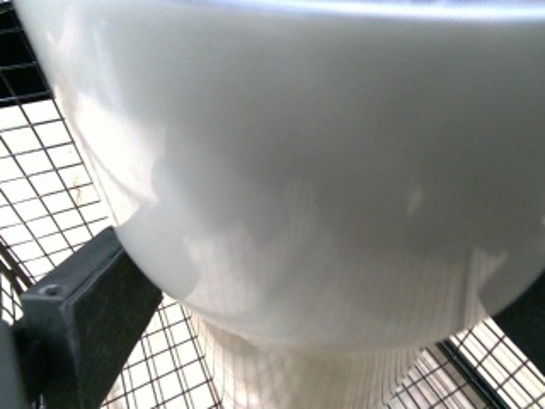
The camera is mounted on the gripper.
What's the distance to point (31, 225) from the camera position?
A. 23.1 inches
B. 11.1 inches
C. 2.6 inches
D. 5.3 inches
B
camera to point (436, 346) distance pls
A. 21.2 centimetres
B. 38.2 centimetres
A
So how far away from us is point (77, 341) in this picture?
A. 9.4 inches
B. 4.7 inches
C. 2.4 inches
C
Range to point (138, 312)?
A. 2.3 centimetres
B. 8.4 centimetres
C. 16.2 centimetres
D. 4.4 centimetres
B
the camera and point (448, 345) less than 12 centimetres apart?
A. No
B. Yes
A
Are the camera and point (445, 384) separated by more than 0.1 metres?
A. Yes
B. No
A
